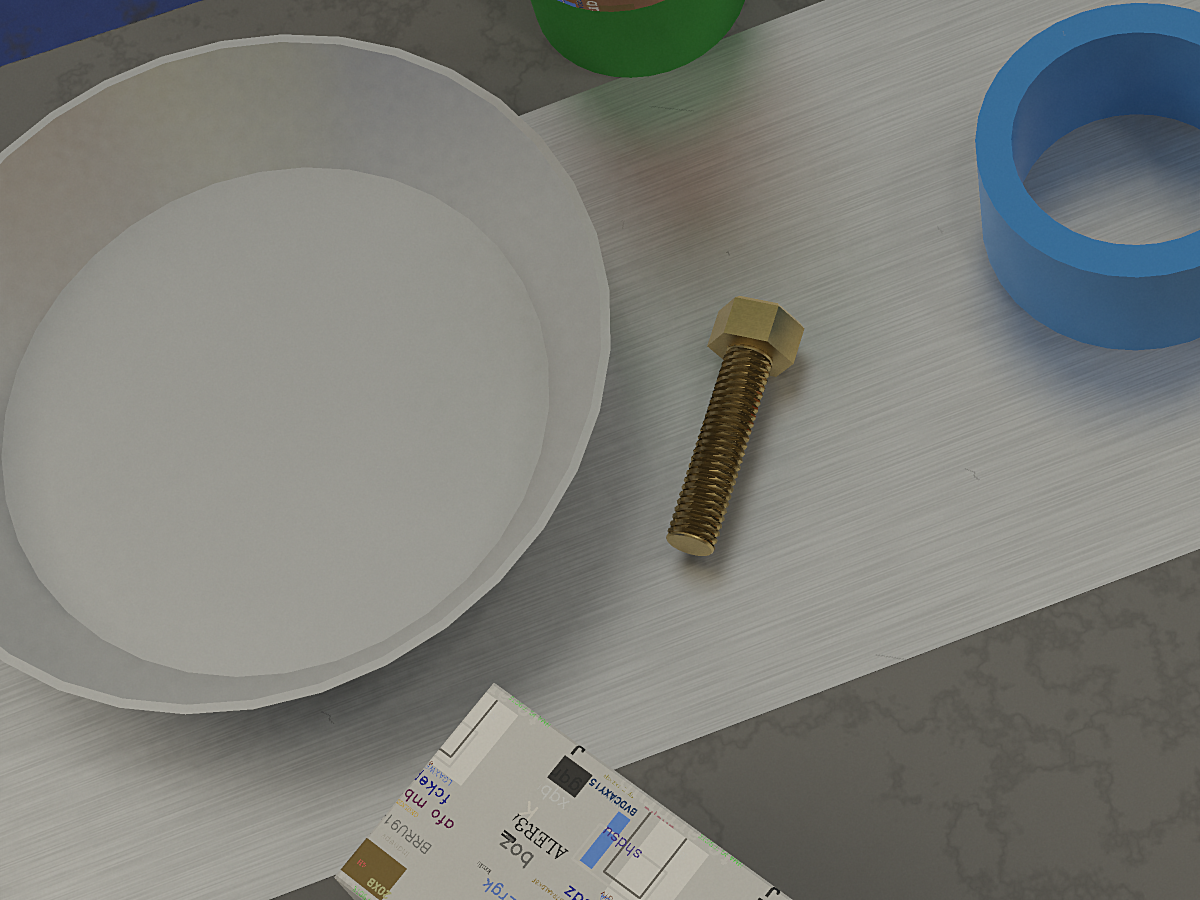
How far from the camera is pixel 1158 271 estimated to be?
81.2cm

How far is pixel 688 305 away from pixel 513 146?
0.253 ft

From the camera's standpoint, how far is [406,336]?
2.943 feet

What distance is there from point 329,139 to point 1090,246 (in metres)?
0.265

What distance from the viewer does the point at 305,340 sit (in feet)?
2.962

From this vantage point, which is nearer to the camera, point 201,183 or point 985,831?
point 985,831

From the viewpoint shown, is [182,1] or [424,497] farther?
[182,1]

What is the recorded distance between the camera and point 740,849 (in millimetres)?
808

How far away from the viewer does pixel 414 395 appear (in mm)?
887

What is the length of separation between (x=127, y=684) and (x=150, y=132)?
0.202 m

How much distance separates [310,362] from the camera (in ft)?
2.949

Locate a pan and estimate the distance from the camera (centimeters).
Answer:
(280, 369), 90.0 centimeters

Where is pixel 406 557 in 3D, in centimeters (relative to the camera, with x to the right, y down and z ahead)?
(-6.1, 3.4, 86.2)

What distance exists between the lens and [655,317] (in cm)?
88.9

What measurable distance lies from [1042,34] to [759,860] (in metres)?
0.273

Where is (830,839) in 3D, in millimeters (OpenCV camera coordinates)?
(68, 115, 805)

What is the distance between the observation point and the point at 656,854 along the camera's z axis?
2.316 feet
